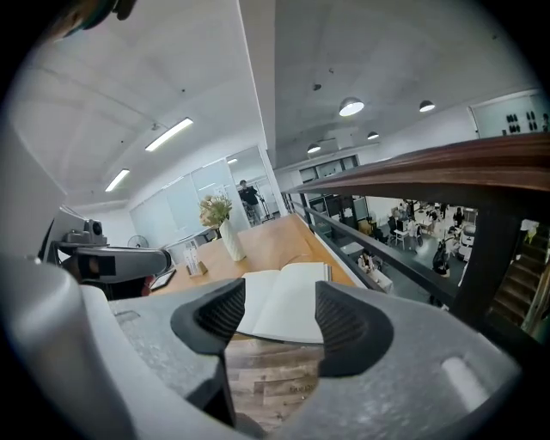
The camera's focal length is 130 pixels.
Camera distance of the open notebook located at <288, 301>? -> 262 mm
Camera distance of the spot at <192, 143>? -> 2852 mm
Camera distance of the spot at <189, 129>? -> 2589 mm
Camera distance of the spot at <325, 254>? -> 403 mm
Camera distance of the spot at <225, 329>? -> 63 mm
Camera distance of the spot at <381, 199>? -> 5059 mm
